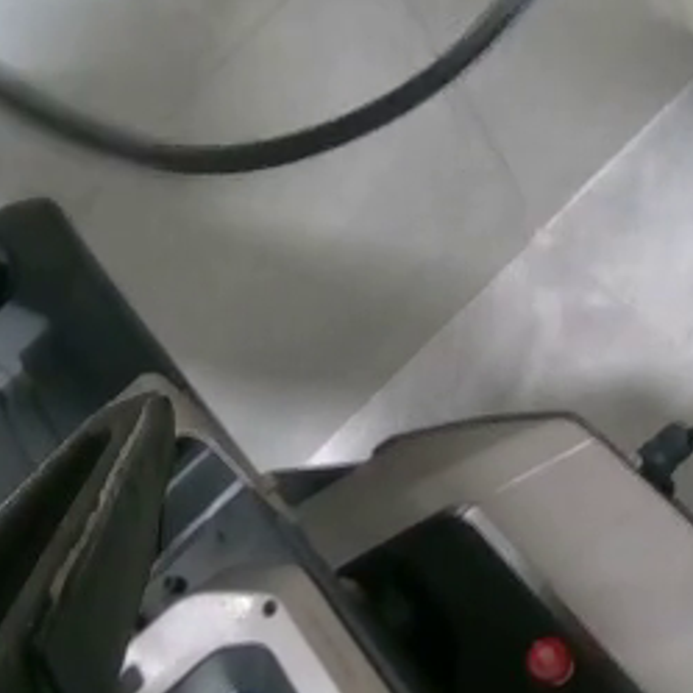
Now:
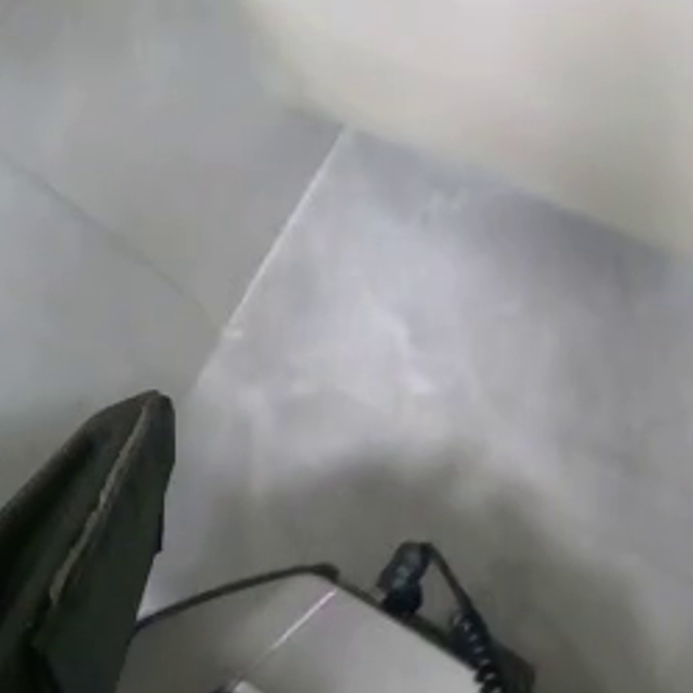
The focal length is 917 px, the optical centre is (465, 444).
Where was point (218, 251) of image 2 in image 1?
[555, 145]
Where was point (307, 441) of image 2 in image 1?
[588, 355]
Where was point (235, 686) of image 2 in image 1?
[466, 509]
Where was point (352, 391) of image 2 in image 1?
[645, 315]
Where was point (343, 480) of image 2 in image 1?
[613, 399]
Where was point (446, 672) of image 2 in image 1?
[690, 549]
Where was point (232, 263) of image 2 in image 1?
[565, 161]
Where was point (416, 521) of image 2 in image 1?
hidden
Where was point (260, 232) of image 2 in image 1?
[599, 138]
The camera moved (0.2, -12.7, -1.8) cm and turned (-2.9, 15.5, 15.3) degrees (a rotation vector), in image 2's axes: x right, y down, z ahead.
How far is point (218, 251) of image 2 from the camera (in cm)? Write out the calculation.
Same point in image 1: (555, 145)
Lens distortion: small
Without the rotation = (555, 145) rotated by (2.9, -15.5, -15.3) degrees = (215, 106)
Shift in y = 106 - 251 = -145 px
Pixels from centre = 106 - 444 = -338 px
Depth = (focal length × move down - pixels from centre × move ahead) / shift = (917 × (-12.7) - (-338) × (-1.8)) / (-145) = (-11645.9 - 608.4) / (-145) = -12254.3 / (-145) = 84.5 cm
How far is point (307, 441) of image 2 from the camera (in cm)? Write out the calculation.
Same point in image 1: (588, 355)
Lens distortion: small
Without the rotation = (588, 355) rotated by (2.9, -15.5, -15.3) degrees = (307, 311)
Shift in y = 311 - 441 = -130 px
Pixels from centre = 311 - 444 = -133 px
Depth = (focal length × move down - pixels from centre × move ahead) / shift = (917 × (-12.7) - (-133) × (-1.8)) / (-130) = (-11645.9 - 239.4) / (-130) = -11885.3 / (-130) = 91.4 cm
